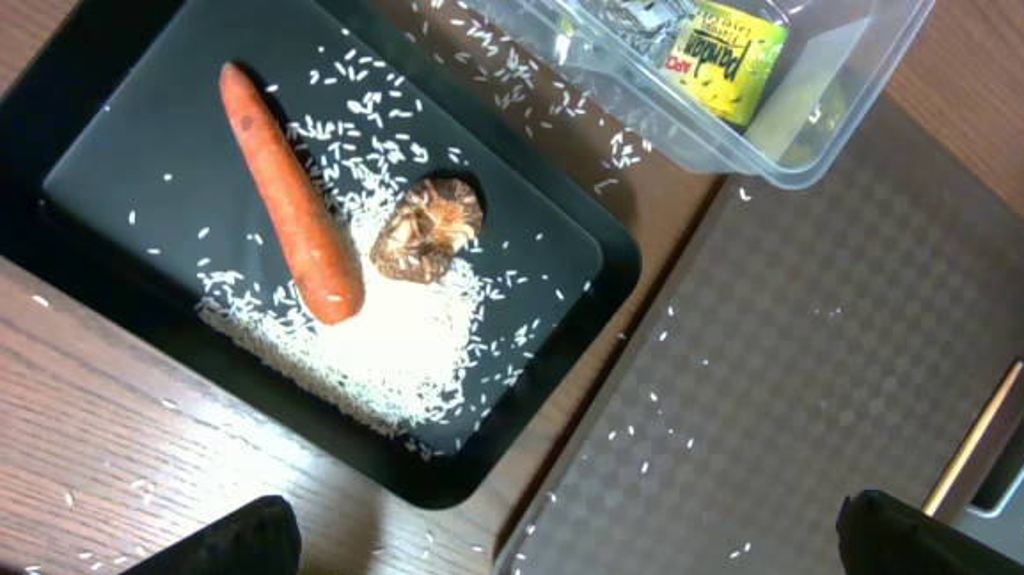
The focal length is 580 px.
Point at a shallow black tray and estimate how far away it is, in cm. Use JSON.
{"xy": [87, 153], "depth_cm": 27.9}
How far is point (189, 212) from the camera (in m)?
0.29
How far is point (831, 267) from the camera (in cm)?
38.1
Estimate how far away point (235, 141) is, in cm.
29.2
